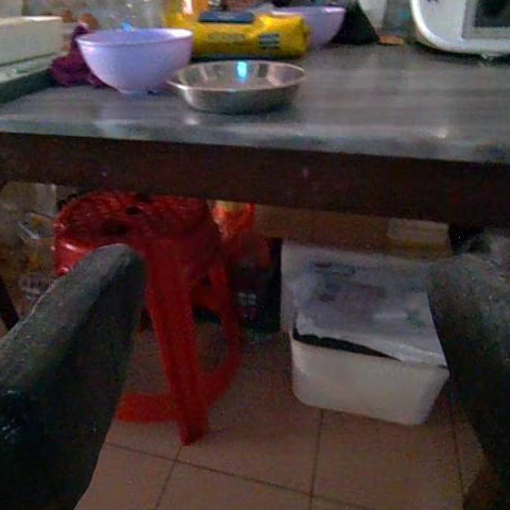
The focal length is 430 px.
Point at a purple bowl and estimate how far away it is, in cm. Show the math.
Position in the image: (125, 66)
Opposite edges: (86, 62), (189, 58)
Size in the image = sqrt((189 - 86)^2 + (62 - 58)^2) = 103 px
Real size ≈ 12.5 cm
Depth = focal length * real size / size in the image = 430 * 12.5 / 103 = 52.2 cm
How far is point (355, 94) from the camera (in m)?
0.499
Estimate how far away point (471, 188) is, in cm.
40.8
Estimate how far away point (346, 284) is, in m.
0.919
